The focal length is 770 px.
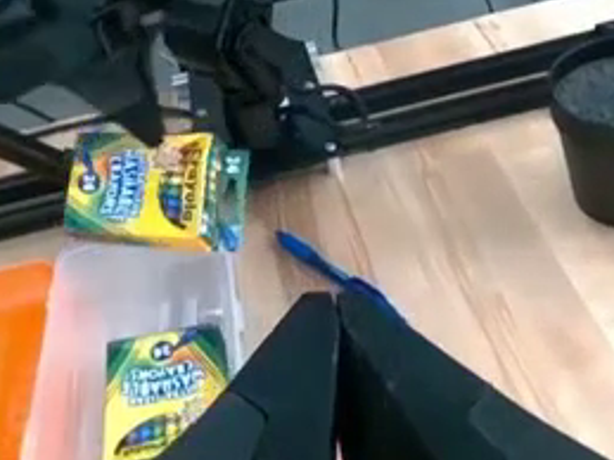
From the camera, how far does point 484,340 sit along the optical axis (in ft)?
1.66

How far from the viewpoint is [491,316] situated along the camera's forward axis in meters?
0.52

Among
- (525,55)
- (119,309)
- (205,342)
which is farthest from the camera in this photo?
(525,55)

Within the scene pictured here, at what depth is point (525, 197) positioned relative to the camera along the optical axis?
0.60 m

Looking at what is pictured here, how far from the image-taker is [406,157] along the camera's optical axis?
665 millimetres

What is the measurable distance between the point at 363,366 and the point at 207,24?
487mm

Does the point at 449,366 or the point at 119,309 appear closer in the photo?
the point at 449,366

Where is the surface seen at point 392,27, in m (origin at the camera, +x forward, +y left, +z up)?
(2.628, -0.291, 0.696)

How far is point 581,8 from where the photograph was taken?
789 millimetres

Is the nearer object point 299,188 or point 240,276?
point 240,276

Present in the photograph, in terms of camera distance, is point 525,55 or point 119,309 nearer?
point 119,309

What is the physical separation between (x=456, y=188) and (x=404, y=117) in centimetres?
10.0

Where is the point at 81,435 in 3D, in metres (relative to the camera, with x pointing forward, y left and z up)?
(0.492, 0.144, -0.130)

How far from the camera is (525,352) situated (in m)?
0.49

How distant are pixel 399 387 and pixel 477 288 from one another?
47.7 centimetres

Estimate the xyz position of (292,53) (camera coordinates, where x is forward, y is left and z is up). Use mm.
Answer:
(692, 13, 160)

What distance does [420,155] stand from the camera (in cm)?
66.5

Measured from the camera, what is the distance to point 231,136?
0.66 m

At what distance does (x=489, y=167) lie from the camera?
0.64 meters

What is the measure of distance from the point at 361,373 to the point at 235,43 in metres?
0.52

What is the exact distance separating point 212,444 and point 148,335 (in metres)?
0.48

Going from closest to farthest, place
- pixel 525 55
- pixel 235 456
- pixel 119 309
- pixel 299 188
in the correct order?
pixel 235 456 < pixel 119 309 < pixel 299 188 < pixel 525 55
